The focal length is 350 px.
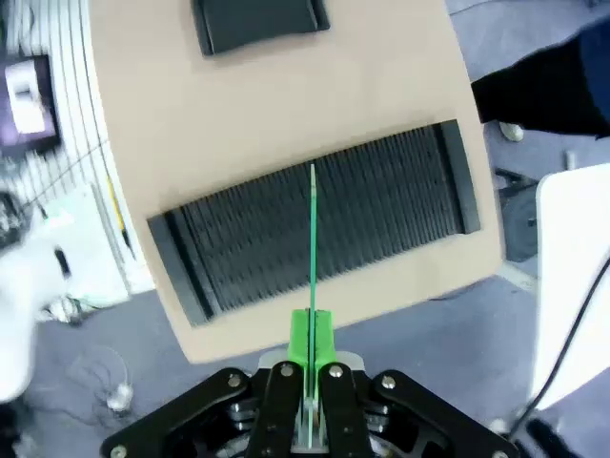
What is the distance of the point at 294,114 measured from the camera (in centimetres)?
48.4

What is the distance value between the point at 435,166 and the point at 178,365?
4.962 ft

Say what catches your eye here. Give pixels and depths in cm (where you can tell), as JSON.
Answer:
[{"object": "slotted rack", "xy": [391, 215], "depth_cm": 50.3}, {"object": "BCB", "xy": [312, 239]}]

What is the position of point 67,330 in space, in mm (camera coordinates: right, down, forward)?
(-1265, 492, 1460)

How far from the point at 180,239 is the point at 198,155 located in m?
0.130

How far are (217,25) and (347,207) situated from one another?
0.349 meters

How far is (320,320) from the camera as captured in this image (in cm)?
13.7

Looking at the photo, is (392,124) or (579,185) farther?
(579,185)

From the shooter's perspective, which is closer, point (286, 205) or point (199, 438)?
point (199, 438)

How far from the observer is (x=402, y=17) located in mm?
459

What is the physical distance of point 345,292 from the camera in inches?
21.41

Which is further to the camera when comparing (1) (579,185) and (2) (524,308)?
(2) (524,308)

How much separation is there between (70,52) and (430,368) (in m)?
1.944

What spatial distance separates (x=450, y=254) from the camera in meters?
0.545

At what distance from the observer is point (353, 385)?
0.097m

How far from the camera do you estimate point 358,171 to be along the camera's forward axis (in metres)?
0.488

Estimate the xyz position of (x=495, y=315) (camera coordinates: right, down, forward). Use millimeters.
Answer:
(1021, 412, 1596)

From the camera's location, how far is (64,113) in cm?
56.6
